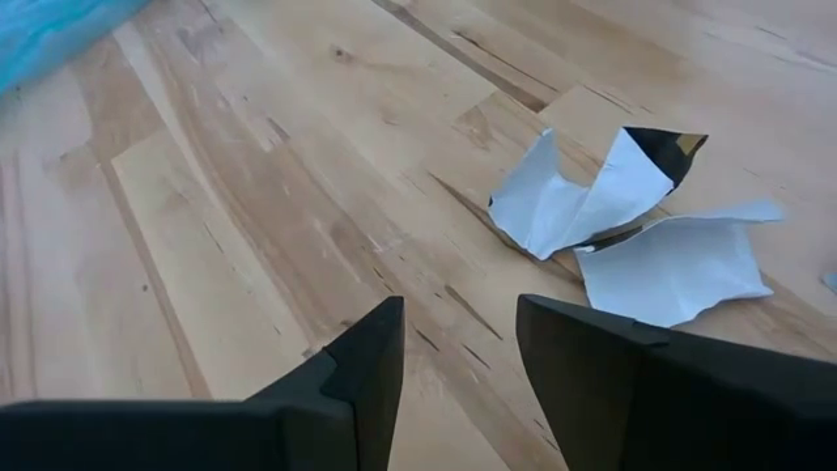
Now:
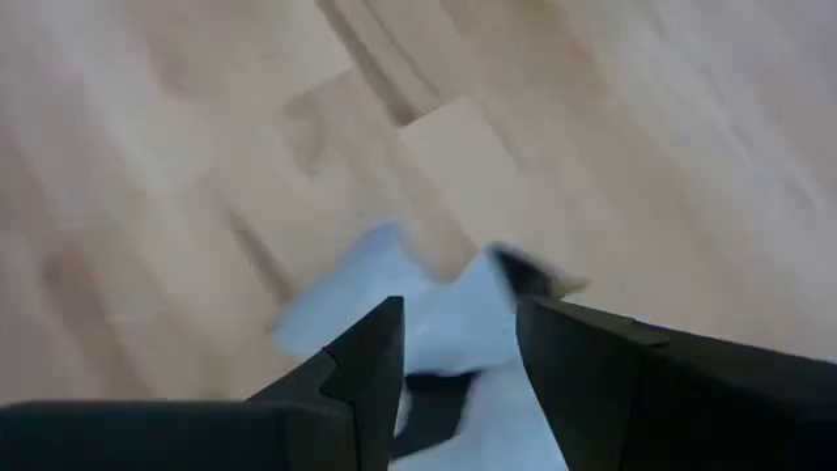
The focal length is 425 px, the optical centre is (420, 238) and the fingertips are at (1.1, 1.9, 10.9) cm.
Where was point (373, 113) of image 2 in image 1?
[517, 109]
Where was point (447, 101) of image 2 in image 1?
[566, 91]
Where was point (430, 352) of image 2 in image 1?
[602, 219]
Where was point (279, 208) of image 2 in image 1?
[468, 171]
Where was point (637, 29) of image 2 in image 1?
[688, 21]
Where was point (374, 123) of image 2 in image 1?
[519, 114]
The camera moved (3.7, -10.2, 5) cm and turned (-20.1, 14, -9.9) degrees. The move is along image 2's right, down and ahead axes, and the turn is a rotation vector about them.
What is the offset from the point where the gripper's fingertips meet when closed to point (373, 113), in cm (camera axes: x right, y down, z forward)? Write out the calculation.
Same point in image 1: (517, 109)
Lens distortion: small
With the camera's turn undone = (517, 109) rotated by (20.1, -14, 9.9) degrees = (457, -59)
Parallax in y = -59 - 113 = -172 px
Pixels from centre = -59 - 238 = -297 px
Depth = (focal length * move down - pixels from centre * move ahead) / parallax = (425 * (-10.2) - (-297) * 5) / (-172) = (-4335 - (-1485)) / (-172) = -2850 / (-172) = 16.6 cm
Right of the camera = (x - centre x) * depth / focal length = (373 - 420) * 16.6 / 425 = -1.8 cm
Down from the camera = (y - centre y) * depth / focal length = (113 - 238) * 16.6 / 425 = -4.9 cm
Offset = (right, down, depth) - fingertips = (-1.8, -4.9, 16.6) - (1.1, 1.9, 10.9) = (-2.9, -6.8, 5.7) cm
Is that point where the fingertips would close? no
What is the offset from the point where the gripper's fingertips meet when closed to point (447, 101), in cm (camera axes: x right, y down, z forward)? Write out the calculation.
Same point in image 1: (566, 91)
Lens distortion: small
With the camera's turn undone = (566, 91) rotated by (20.1, -14, 9.9) degrees = (513, -65)
Parallax in y = -65 - 101 = -166 px
Pixels from centre = -65 - 238 = -303 px
Depth = (focal length * move down - pixels from centre * move ahead) / parallax = (425 * (-10.2) - (-303) * 5) / (-166) = (-4335 - (-1515)) / (-166) = -2820 / (-166) = 17.0 cm
Right of the camera = (x - centre x) * depth / focal length = (447 - 420) * 17.0 / 425 = 1.1 cm
Down from the camera = (y - centre y) * depth / focal length = (101 - 238) * 17.0 / 425 = -5.5 cm
Offset = (right, down, depth) - fingertips = (1.1, -5.5, 17.0) - (1.1, 1.9, 10.9) = (0.0, -7.4, 6.1) cm
Is that point where the fingertips would close? no
